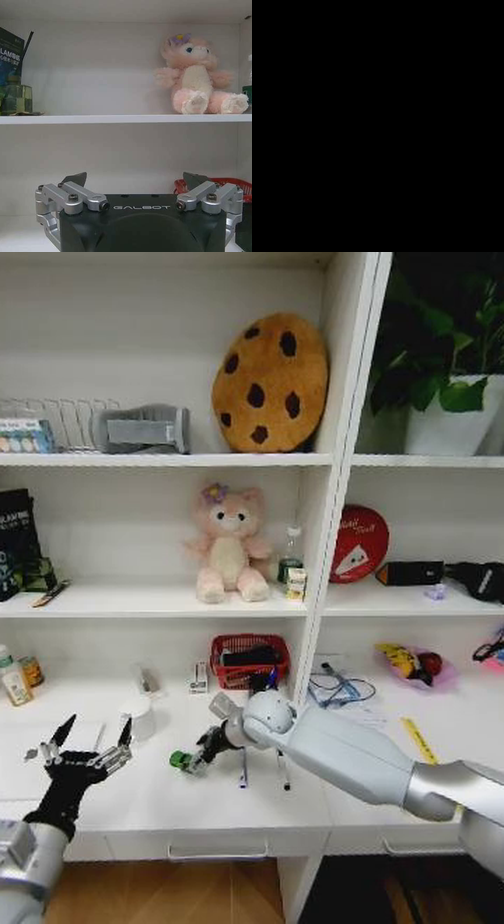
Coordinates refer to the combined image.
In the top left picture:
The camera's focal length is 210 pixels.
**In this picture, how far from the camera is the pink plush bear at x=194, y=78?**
About 61.4 cm.

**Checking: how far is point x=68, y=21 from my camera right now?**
Close to 69.3 cm.

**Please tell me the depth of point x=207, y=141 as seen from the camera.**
Close to 75.2 cm.

